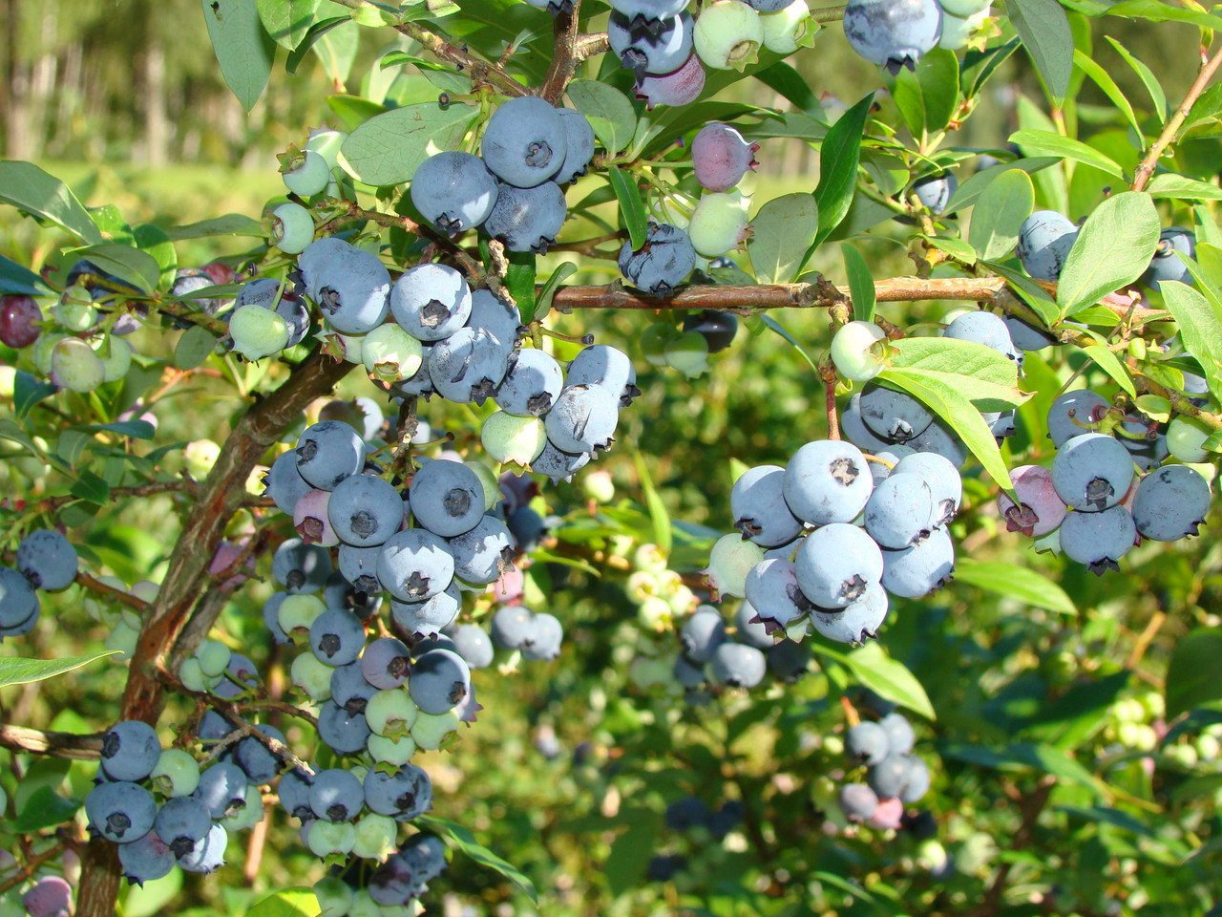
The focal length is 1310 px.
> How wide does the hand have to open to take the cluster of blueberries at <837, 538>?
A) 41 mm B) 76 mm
A
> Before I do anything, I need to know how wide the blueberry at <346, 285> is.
17 mm
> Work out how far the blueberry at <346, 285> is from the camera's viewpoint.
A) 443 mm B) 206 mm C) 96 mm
B
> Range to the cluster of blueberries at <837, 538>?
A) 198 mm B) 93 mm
A
